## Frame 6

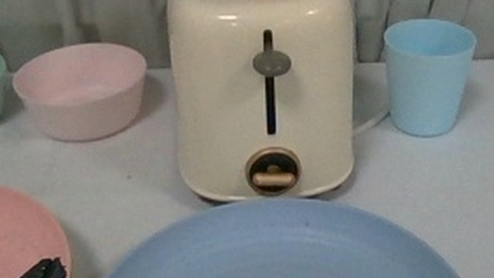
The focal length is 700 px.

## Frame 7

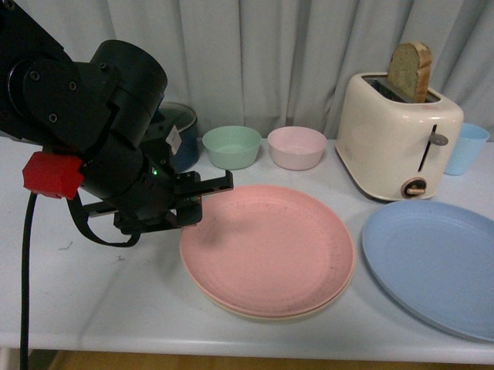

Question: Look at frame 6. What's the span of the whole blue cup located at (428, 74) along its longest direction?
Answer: Looks like 4.1 inches.

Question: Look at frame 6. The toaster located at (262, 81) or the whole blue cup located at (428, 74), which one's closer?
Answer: The nearer one is the toaster.

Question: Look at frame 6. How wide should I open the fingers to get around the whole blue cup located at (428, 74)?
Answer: About 2.6 inches.

